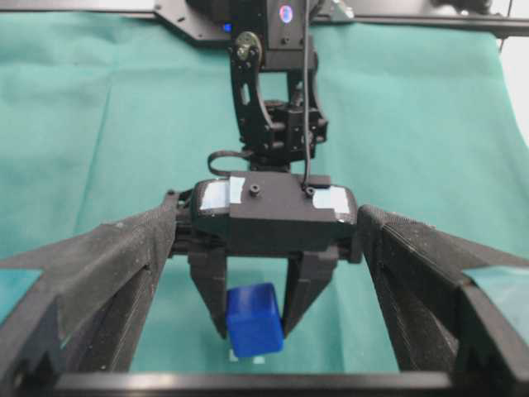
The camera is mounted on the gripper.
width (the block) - 3.5 centimeters
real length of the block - 5.1 centimeters
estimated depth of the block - 35.0 centimeters
